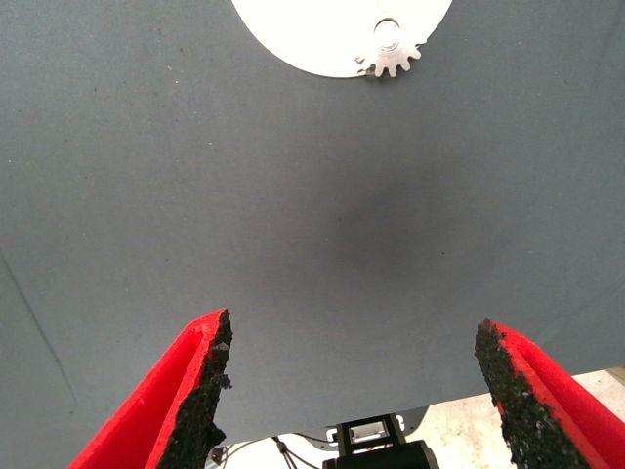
Relative to the camera, the spot at pixel 222,227 sits at a depth of 0.267 metres.
Relative to the camera, the spot at pixel 188,138 sits at a depth of 0.246 metres.
Relative to the camera, the silvery gear at 390,54 sits at a depth of 0.233 metres.
Relative to the camera, the spot at pixel 63,131 sits at a depth of 0.238 metres.
Relative to the camera, the spot at pixel 315,56 sits at a depth of 0.232 metres.
Relative to the camera, the spot at pixel 514,342 sits at a depth of 0.088 metres.
